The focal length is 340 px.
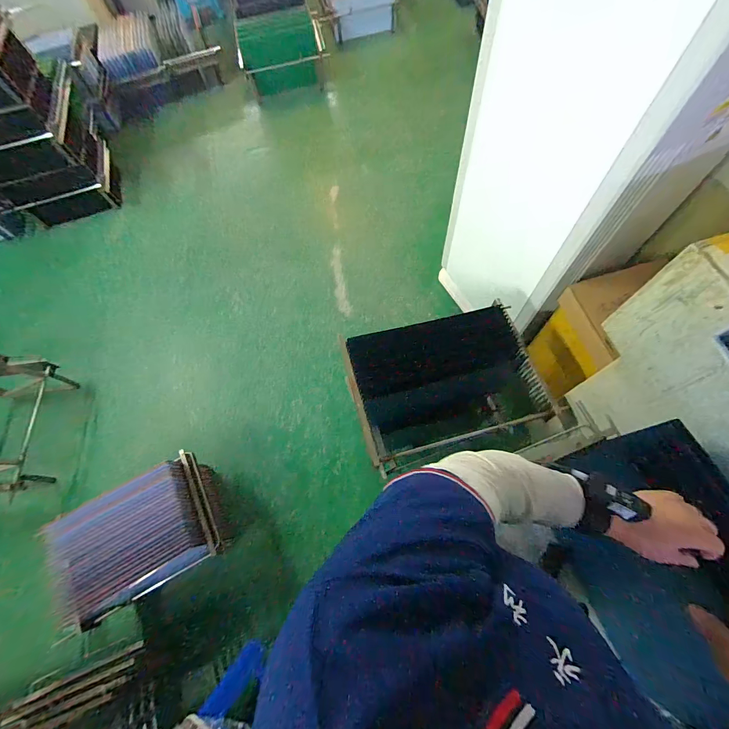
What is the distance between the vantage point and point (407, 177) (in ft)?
6.80

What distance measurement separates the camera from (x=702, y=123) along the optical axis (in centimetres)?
65.8

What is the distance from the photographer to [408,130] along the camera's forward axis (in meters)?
2.22

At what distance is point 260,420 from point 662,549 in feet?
4.63

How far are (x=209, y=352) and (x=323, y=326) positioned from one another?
22.55 inches

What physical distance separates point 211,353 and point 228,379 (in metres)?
0.16

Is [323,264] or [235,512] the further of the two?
[323,264]

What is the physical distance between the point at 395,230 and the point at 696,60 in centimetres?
143.9

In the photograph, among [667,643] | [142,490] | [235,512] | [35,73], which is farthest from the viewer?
[35,73]

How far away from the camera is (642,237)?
109.6 centimetres

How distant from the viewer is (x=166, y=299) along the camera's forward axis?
181.0 cm

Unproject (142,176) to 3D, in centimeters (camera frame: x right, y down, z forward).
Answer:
(-145.2, -123.1, 223.3)

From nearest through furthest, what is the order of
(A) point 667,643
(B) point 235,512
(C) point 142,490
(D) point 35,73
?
(A) point 667,643 < (C) point 142,490 < (B) point 235,512 < (D) point 35,73

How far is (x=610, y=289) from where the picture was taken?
91.9 cm

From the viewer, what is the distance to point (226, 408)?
5.257 ft

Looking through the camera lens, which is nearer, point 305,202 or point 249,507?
point 249,507

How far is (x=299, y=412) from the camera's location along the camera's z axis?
5.099ft

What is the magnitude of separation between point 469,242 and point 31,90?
7.233 ft

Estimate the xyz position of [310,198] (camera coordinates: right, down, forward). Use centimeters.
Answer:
(-34.5, -105.5, 217.4)

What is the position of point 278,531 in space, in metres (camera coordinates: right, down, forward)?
(-0.347, 0.672, 1.375)

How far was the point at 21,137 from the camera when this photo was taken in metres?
1.75

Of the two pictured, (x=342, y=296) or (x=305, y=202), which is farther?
(x=305, y=202)

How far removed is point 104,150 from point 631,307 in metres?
2.82
